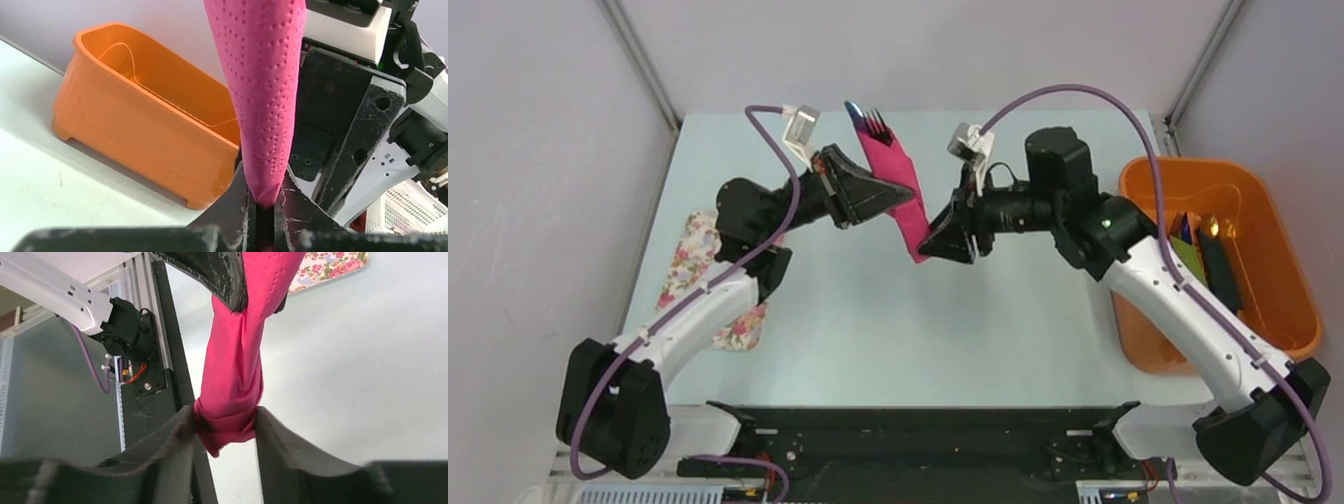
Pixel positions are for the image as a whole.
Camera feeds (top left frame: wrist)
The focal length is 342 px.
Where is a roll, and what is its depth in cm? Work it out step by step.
Pixel: (258, 72)
Opposite edges: (221, 63), (301, 43)
Size in the image = √((301 − 221)² + (63 − 43)²) = 82 px
Physical size ≈ 1.9 cm
Depth = focal length × physical size ÷ size in the image = 342 × 1.9 ÷ 82 = 7.9 cm
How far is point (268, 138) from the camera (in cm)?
8.6
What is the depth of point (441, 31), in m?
0.763
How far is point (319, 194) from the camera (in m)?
0.202
